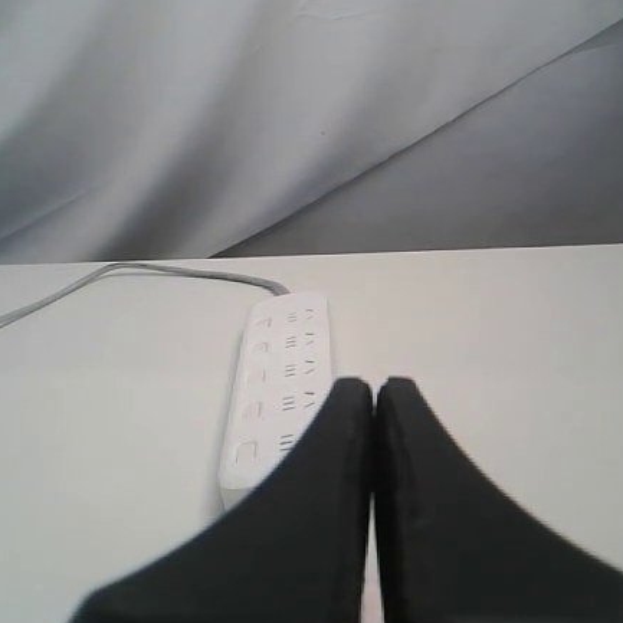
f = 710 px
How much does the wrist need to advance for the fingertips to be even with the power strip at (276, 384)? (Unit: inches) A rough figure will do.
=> roughly 14 in
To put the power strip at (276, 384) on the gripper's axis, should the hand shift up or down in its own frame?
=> down
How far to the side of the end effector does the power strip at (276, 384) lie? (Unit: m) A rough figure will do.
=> 0.06 m to the left
